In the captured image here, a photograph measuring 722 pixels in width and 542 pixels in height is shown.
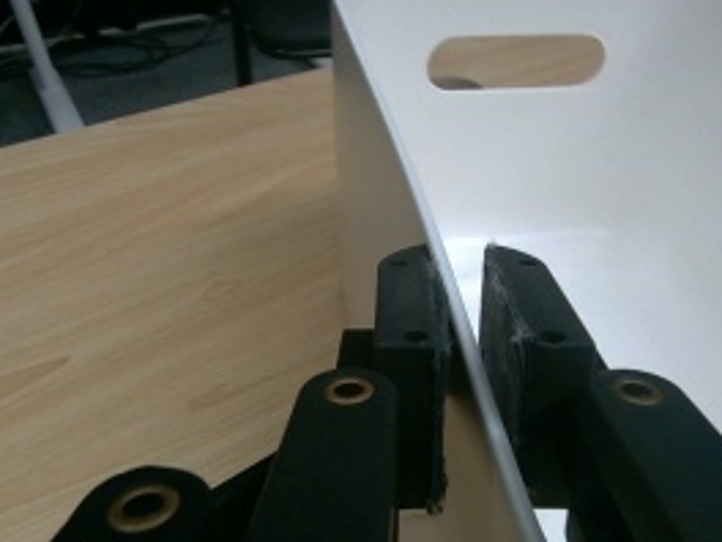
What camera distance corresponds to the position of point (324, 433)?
66 mm

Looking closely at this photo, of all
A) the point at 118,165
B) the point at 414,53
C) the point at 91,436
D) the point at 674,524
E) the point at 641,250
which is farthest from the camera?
the point at 118,165

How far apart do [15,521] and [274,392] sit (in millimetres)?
101

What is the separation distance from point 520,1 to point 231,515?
9.76 inches

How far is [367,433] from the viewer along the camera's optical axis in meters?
0.07

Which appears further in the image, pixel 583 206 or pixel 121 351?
pixel 583 206

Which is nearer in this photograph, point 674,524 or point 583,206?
point 674,524

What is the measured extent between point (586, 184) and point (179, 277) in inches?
8.46

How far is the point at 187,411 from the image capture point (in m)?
0.25

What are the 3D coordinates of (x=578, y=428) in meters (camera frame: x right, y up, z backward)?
(0.027, -0.019, -0.071)

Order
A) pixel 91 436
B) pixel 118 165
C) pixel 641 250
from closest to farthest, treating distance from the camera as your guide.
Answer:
pixel 91 436, pixel 641 250, pixel 118 165

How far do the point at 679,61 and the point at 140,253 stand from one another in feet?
0.93

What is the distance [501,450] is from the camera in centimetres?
7.4

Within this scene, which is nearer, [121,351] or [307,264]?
[121,351]

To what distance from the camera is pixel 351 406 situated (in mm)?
70

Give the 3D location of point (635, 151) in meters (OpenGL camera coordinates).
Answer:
(0.139, 0.060, -0.292)

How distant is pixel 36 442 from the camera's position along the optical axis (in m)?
0.24

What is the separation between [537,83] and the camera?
478 millimetres

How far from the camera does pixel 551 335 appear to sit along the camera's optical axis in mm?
77

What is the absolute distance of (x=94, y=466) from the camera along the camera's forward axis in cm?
22.9

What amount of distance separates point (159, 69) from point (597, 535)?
1.97 meters

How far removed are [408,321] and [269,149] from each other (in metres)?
0.33

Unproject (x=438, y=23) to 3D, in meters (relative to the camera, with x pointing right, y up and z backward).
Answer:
(0.034, 0.106, -0.253)
